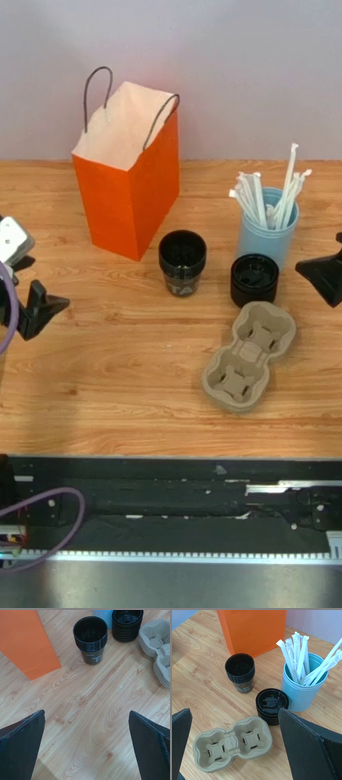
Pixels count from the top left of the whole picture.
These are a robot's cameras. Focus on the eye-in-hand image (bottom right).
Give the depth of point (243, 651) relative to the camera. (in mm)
It's about 571 mm away.

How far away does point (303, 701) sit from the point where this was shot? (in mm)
I'd say 448 mm.

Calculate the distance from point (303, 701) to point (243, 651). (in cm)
Around 28.5 cm.

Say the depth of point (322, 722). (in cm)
Maybe 49.2 cm.

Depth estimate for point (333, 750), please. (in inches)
Point (333, 750) sits about 2.8 in away.

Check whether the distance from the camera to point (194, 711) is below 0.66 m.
Yes

